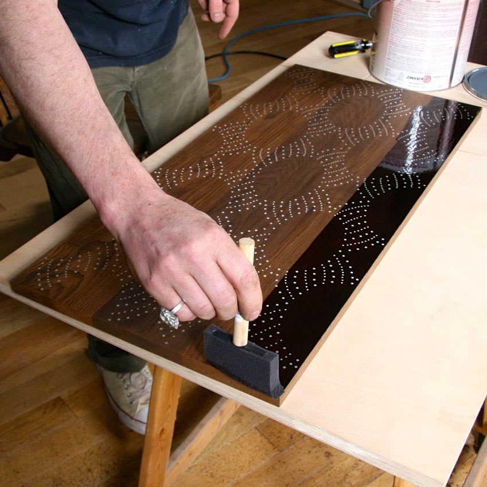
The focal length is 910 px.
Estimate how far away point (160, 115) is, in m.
2.566
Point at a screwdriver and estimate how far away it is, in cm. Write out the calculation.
Location: (349, 47)
Opposite edges: (328, 51), (371, 43)
Span in pixels = √((371 - 328)² + (51 - 43)²) = 44 px
True span ≈ 13.2 cm
Depth = focal length · true span / span in pixels = 910 · 13.2 / 44 = 273.0 cm
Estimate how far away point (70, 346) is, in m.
3.032
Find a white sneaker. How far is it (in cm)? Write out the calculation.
Location: (129, 396)
Opposite edges: (120, 373), (144, 433)
Span in pixels = √((144 - 120)² + (433 - 373)²) = 65 px
True span ≈ 19.2 cm
Depth = focal length · true span / span in pixels = 910 · 19.2 / 65 = 268.8 cm
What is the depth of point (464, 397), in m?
1.774
